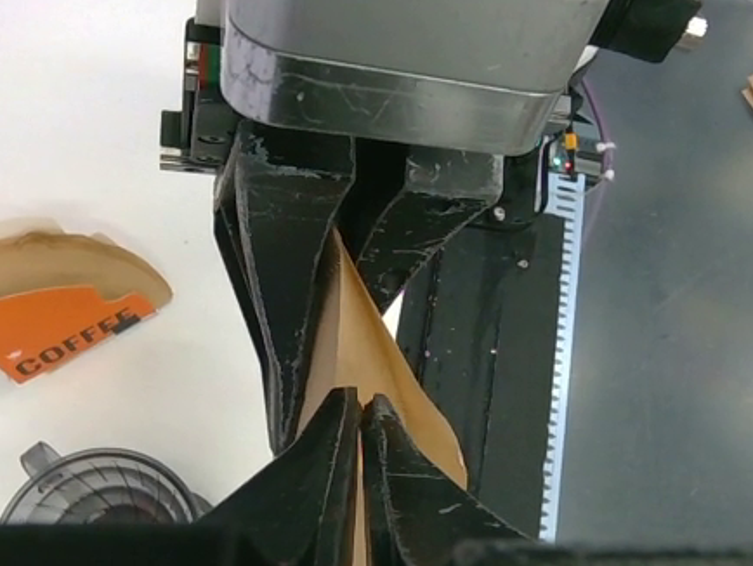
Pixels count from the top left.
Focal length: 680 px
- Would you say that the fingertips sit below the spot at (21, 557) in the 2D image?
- No.
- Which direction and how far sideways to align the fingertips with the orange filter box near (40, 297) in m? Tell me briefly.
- Close to 0.223 meters to the left.
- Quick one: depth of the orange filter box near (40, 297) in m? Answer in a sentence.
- The camera is 0.475 meters from the orange filter box near (40, 297).
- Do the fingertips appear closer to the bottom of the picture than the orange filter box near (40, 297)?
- Yes.
